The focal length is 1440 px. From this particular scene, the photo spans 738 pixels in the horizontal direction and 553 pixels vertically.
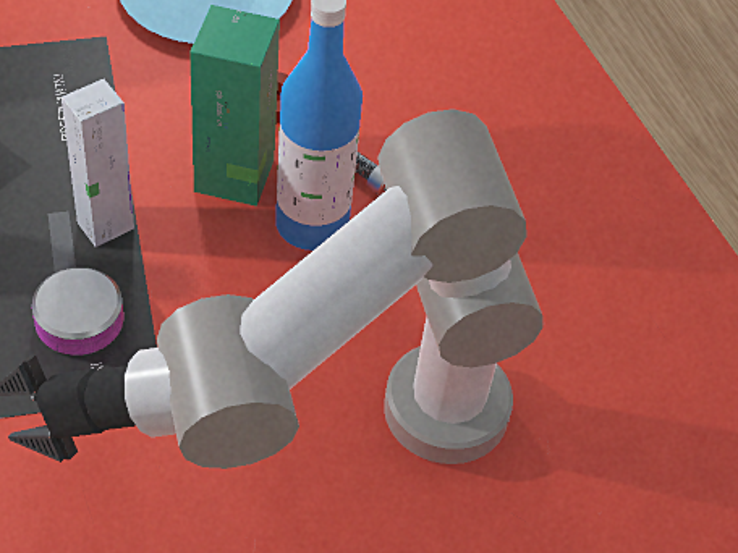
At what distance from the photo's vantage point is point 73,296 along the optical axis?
1362 mm

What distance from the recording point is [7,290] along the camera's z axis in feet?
4.603

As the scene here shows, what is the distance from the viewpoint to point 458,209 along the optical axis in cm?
103.6

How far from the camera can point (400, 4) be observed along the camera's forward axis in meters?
1.697

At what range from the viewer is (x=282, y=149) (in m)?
1.376

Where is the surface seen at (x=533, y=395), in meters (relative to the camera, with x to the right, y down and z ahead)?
(0.156, 0.113, 1.379)

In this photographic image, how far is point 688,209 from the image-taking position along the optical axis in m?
1.538

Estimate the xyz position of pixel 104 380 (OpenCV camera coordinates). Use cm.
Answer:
(-20.4, 8.0, 110.4)

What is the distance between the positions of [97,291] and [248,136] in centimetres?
21.1

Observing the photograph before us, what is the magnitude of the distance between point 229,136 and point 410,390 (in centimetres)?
31.3

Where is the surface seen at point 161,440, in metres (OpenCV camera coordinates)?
(-0.191, 0.151, 1.316)

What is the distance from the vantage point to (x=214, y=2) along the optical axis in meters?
1.669

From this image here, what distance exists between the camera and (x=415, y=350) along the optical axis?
1358 millimetres

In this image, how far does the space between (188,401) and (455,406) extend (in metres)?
0.332

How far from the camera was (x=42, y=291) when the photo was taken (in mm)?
1362
